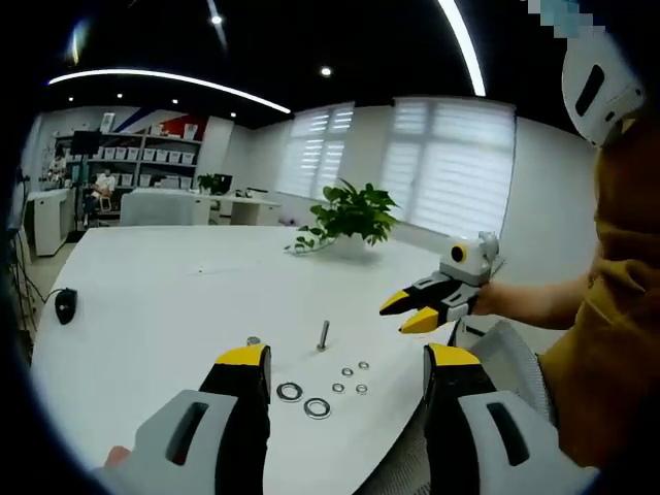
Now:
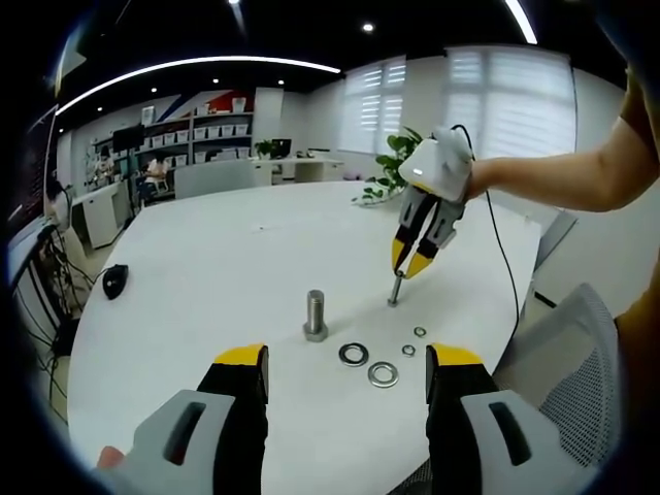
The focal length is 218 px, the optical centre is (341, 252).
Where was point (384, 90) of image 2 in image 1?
[328, 135]
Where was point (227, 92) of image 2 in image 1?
[182, 115]
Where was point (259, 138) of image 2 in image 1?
[203, 171]
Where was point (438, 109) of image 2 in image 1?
[378, 158]
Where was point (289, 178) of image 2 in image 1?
[225, 216]
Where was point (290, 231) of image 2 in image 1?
[227, 277]
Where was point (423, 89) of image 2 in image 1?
[366, 137]
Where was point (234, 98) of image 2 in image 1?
[187, 124]
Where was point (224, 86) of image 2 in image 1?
[181, 108]
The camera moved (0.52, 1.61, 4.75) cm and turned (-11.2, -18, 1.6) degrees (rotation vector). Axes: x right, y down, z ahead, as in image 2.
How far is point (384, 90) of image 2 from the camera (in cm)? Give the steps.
In image 1: (328, 135)
Lens distortion: too large to triangulate
Depth by eye ~ 301.0 cm
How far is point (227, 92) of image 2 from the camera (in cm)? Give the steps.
In image 1: (182, 115)
Lens distortion: too large to triangulate
Depth by eye ~ 348.3 cm
